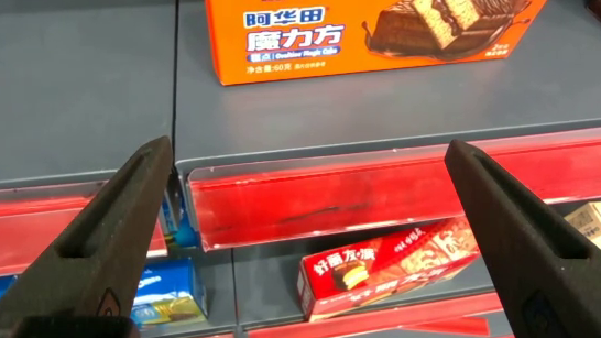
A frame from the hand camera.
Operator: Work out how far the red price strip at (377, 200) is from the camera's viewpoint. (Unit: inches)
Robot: It's 7.7 inches away.
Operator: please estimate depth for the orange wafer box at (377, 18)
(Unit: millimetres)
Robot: About 188 millimetres from the camera.
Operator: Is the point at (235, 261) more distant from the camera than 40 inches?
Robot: no
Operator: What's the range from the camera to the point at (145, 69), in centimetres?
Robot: Maybe 20.8 centimetres.
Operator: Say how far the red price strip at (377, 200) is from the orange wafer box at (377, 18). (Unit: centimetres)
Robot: Looks like 9.7 centimetres.
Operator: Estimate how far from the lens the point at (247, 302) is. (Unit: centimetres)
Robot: Close to 56.0 centimetres.
